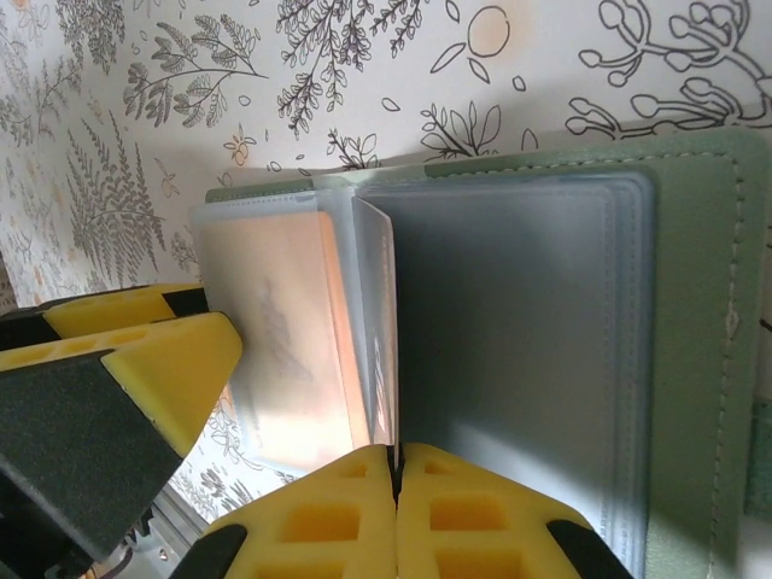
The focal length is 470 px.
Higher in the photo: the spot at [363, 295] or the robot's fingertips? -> The spot at [363, 295]
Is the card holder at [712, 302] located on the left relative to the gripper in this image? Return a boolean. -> False
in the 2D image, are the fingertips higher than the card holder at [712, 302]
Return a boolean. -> False
